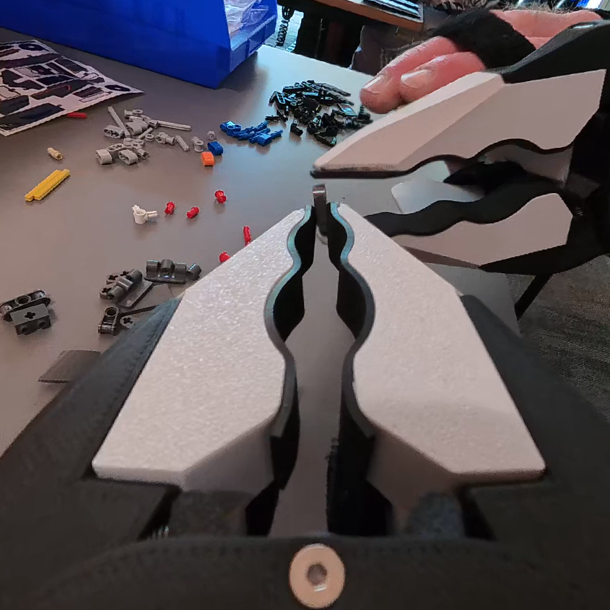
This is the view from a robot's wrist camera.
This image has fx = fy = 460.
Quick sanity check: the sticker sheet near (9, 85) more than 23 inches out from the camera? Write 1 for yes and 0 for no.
0

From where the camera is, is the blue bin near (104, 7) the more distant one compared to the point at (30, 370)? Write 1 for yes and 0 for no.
1

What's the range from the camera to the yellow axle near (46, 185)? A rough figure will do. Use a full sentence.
From the viewpoint of this photo, the yellow axle near (46, 185) is 0.33 meters away.

